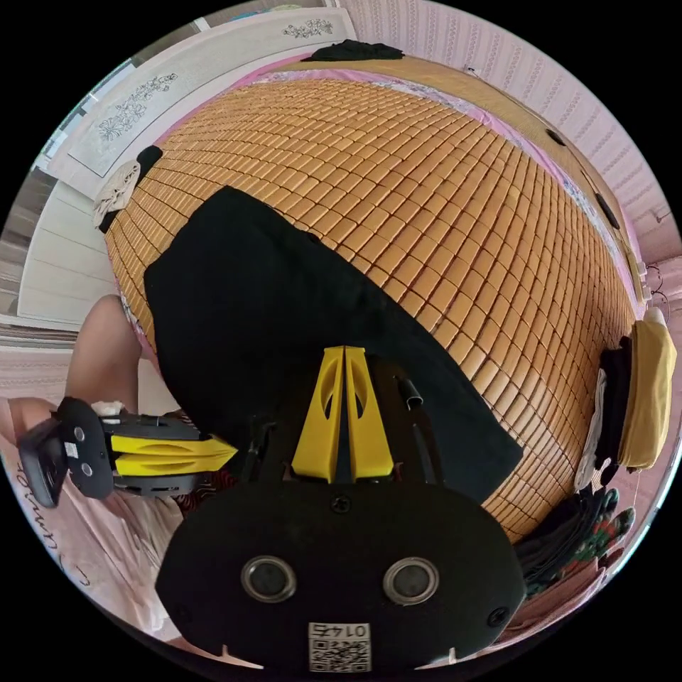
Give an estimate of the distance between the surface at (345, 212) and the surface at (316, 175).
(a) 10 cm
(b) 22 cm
(a) 10 cm
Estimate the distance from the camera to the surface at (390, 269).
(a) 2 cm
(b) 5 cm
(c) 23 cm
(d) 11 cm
(c) 23 cm
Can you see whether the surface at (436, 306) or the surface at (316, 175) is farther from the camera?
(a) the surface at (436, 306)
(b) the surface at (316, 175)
(b) the surface at (316, 175)
